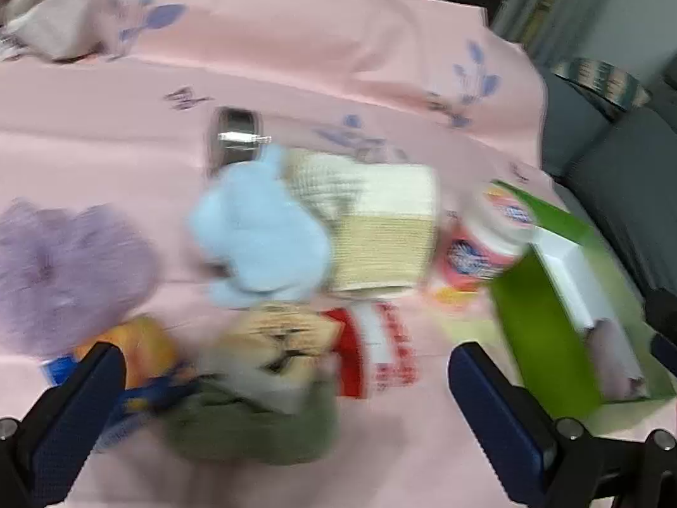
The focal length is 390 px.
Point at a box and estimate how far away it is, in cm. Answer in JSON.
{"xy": [569, 282], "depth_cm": 42.3}
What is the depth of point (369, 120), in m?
0.530
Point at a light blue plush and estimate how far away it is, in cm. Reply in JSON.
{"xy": [249, 225], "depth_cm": 20.8}
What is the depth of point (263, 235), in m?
0.212
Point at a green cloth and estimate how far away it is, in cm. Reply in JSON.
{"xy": [214, 425], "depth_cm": 16.5}
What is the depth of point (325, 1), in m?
0.533
